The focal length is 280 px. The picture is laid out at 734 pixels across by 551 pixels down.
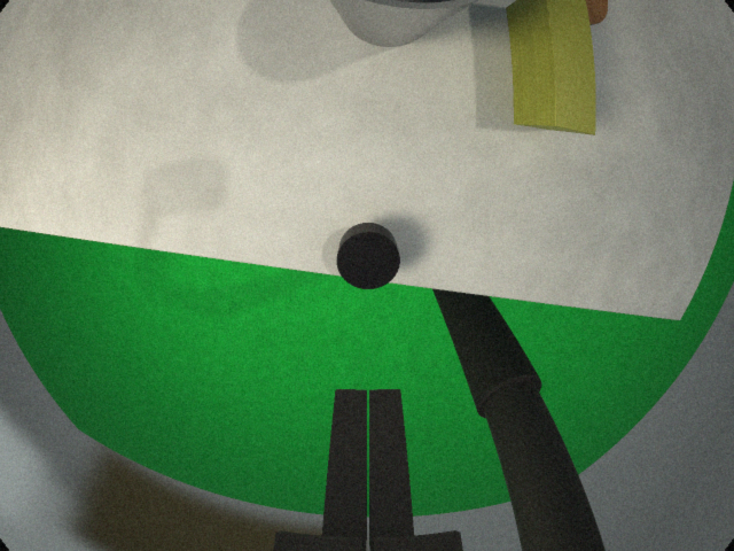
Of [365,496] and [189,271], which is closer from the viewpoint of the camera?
[365,496]

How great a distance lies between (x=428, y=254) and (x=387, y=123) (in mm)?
105

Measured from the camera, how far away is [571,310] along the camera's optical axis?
121.1cm

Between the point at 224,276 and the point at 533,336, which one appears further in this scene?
the point at 533,336

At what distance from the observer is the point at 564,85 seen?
0.108m

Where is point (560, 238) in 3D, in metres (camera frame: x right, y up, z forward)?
(0.176, 0.034, 0.212)

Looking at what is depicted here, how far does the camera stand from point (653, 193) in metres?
0.184

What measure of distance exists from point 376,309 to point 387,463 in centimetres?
110.3

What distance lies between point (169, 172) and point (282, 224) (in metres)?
0.111

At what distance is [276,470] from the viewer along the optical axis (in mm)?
2048

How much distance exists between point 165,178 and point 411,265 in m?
0.220

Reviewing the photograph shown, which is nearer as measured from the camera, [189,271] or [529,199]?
[529,199]

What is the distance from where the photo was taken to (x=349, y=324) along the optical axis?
1.208 metres

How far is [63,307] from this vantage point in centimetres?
118.7

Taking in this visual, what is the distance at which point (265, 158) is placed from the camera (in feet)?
0.595

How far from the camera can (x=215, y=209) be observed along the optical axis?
7.78 inches

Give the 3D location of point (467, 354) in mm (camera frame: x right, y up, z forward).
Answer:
(135, -106, 352)
